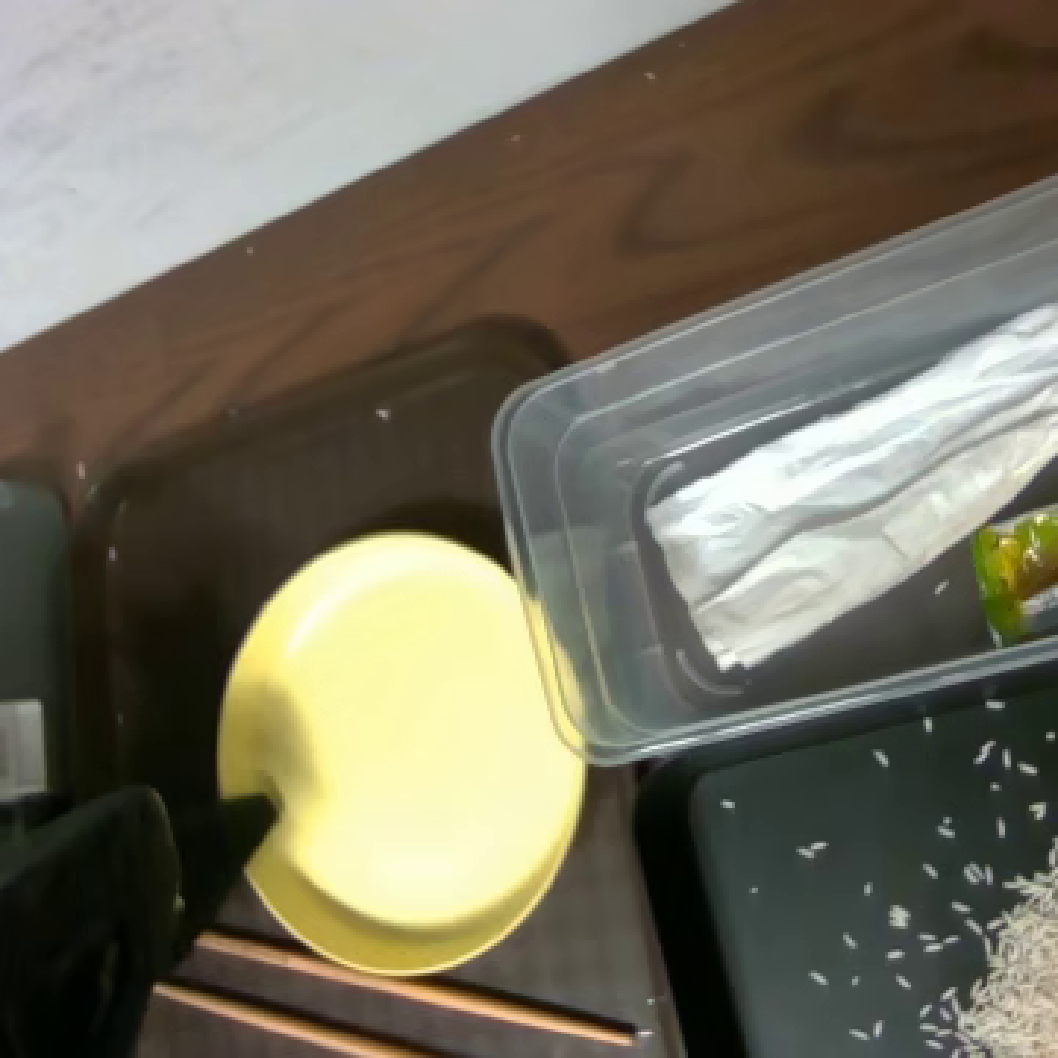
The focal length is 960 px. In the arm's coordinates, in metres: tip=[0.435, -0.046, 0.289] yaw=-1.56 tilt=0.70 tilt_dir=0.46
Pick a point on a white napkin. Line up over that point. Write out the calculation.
White napkin: pixel (794, 533)
Going straight down, the gripper lands at: (899, 753)
Error right in the picture ≈ -0.035 m
Error up in the picture ≈ 0.084 m
Picture right, in the arm's axes = (cos(yaw), sin(yaw)) = (cos(-1.56), sin(-1.56)) = (0.011, -1.000)
Picture up, in the arm's axes = (-sin(yaw), cos(yaw)) = (1.000, 0.011)
Move = error right * picture right + error up * picture up = -0.035 * (0.011, -1.000) + 0.084 * (1.000, 0.011) = (0.084, 0.036) m
Target = tip + move = (0.435, -0.046) + (0.084, 0.036) = (0.519, -0.010) m
Distance to move = sqrt(0.084^2 + 0.036^2) = 0.091 m
Lined up to begin with (within 0.02 m)? 0.091 >= 0.02, so no
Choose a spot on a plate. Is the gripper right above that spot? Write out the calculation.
Plate: pixel (389, 733)
Going straight down, the gripper lands at: (899, 753)
Error right in the picture ≈ -0.227 m
Error up in the picture ≈ 0.003 m
Picture right, in the arm's axes = (cos(yaw), sin(yaw)) = (cos(-1.56), sin(-1.56)) = (0.011, -1.000)
Picture up, in the arm's axes = (-sin(yaw), cos(yaw)) = (1.000, 0.011)
Move = error right * picture right + error up * picture up = -0.227 * (0.011, -1.000) + 0.003 * (1.000, 0.011) = (0.001, 0.227) m
Target = tip + move = (0.435, -0.046) + (0.001, 0.227) = (0.436, 0.181) m
Distance to move = sqrt(0.001^2 + 0.227^2) = 0.227 m
Lined up (within 0.02 m)? 0.227 >= 0.02, so no
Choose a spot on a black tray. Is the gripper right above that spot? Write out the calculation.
Black tray: pixel (762, 906)
Going straight down, the gripper lands at: (899, 753)
Error right in the picture ≈ -0.055 m
Error up in the picture ≈ -0.060 m
Picture right, in the arm's axes = (cos(yaw), sin(yaw)) = (cos(-1.56), sin(-1.56)) = (0.011, -1.000)
Picture up, in the arm's axes = (-sin(yaw), cos(yaw)) = (1.000, 0.011)
Move = error right * picture right + error up * picture up = -0.055 * (0.011, -1.000) + (-0.060) * (1.000, 0.011) = (-0.061, 0.054) m
Target = tip + move = (0.435, -0.046) + (-0.061, 0.054) = (0.374, 0.008) m
Distance to move = sqrt((-0.061)^2 + 0.054^2) = 0.081 m
Lined up (within 0.02 m)? 0.081 >= 0.02, so no
